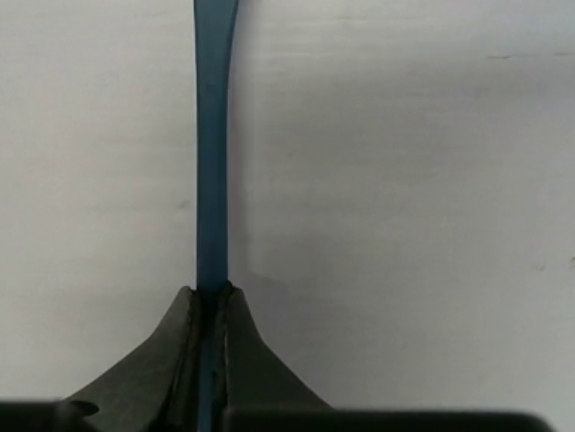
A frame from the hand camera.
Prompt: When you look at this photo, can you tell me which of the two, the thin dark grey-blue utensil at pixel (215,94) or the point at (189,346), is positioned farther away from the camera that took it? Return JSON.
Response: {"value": "thin dark grey-blue utensil at pixel (215,94)"}

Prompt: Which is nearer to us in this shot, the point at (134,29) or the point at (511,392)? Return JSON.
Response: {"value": "point at (134,29)"}

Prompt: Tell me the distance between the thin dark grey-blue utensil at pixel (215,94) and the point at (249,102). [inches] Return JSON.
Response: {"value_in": 0.3}

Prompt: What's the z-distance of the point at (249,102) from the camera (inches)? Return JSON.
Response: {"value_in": 5.7}

